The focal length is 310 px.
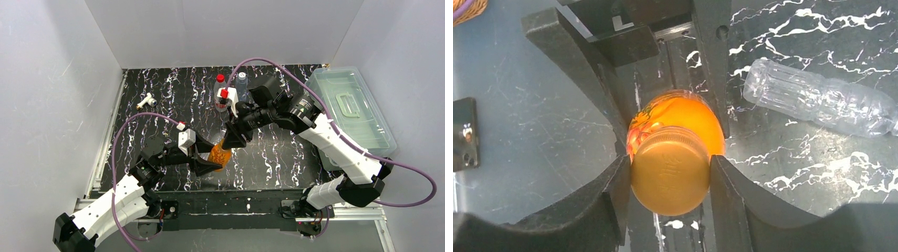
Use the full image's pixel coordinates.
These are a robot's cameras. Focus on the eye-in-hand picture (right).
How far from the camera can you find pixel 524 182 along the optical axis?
22.81 inches

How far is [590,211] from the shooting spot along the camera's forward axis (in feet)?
0.261

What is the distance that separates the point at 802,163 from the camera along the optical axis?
427 millimetres

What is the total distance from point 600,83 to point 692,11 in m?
0.075

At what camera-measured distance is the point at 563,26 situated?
0.517 feet

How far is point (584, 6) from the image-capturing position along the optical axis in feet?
0.579

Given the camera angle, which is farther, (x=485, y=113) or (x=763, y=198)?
(x=485, y=113)

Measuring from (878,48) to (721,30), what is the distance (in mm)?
337

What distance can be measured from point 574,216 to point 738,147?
0.402m

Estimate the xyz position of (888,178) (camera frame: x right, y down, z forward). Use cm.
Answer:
(27.6, 6.7, 39.3)

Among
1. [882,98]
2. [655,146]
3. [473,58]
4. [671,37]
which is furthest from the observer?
[473,58]

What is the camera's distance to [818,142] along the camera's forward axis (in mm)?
422

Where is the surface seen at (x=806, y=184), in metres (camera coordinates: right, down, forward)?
(0.181, 0.082, 0.424)

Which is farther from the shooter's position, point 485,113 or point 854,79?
point 485,113

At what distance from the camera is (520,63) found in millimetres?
601

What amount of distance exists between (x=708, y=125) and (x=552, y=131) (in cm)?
45.9

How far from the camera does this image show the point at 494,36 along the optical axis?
62.9 cm
